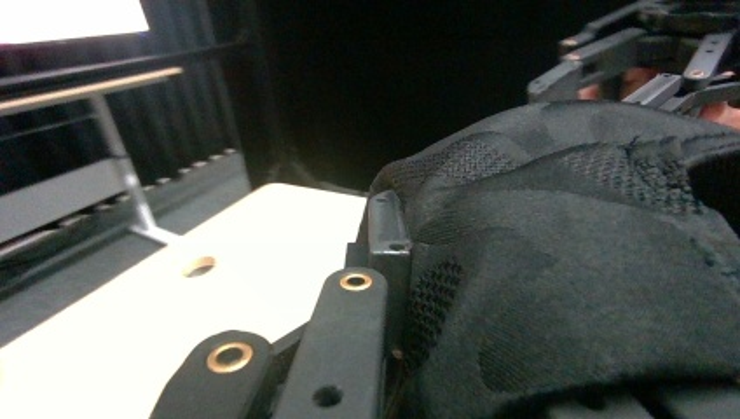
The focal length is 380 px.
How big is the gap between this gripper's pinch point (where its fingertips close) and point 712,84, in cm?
19.0

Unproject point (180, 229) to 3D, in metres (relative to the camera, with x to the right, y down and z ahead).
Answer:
(-0.919, 0.095, 1.831)

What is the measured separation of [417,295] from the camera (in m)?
0.081

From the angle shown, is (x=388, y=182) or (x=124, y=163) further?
(x=124, y=163)

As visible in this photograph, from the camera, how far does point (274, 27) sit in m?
1.240

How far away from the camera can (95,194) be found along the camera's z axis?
5.197 ft

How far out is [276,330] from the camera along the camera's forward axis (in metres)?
0.393

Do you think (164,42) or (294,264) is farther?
(164,42)

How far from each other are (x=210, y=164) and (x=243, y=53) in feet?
4.788

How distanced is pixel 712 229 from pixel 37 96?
48.00 inches

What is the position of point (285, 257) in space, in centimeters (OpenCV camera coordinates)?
(-11.4, 6.4, 50.9)

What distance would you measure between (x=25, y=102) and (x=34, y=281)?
1029mm

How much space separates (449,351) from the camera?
0.069m

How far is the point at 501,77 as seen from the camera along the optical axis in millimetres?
960

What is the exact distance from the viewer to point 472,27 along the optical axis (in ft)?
3.078

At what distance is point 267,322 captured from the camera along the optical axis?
0.406 meters

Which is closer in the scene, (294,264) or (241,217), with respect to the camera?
(294,264)

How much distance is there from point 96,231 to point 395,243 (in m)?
2.240

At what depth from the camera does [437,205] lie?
0.086m

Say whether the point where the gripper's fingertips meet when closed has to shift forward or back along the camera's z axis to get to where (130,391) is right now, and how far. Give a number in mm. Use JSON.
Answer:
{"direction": "forward", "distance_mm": 227}

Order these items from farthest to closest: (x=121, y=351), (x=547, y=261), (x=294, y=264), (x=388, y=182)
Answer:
1. (x=294, y=264)
2. (x=121, y=351)
3. (x=388, y=182)
4. (x=547, y=261)

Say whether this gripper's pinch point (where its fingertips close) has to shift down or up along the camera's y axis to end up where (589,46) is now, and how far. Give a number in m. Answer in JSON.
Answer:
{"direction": "up", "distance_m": 0.101}

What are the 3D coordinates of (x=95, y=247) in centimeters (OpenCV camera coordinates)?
(-127.2, 17.1, 173.8)

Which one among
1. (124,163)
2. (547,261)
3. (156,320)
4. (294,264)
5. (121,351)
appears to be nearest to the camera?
(547,261)

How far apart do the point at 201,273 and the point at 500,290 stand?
496 millimetres

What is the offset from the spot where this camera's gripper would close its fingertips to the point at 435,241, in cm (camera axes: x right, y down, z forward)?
(0.5, -0.1, -3.1)

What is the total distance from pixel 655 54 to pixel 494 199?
0.207 meters
